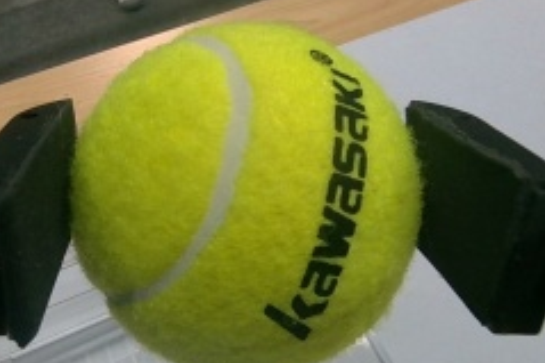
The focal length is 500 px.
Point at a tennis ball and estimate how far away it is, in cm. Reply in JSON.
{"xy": [245, 202], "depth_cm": 8.1}
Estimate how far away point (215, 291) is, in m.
0.085
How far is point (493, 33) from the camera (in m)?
0.373
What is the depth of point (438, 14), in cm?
38.8
